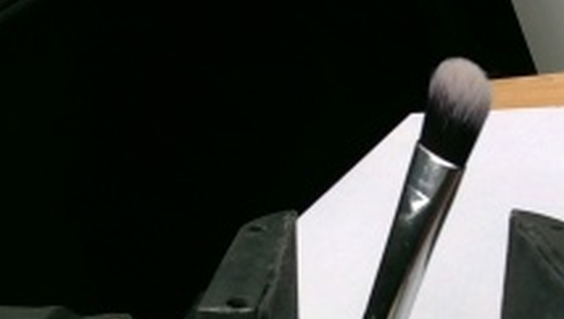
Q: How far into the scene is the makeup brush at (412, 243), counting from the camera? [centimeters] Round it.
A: 9cm
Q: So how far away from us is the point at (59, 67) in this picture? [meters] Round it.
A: 1.22m
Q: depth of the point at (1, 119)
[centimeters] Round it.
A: 116cm
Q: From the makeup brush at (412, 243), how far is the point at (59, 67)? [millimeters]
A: 1229mm
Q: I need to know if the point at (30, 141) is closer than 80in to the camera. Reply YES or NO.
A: YES
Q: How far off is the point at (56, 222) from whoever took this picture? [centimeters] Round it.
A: 121cm
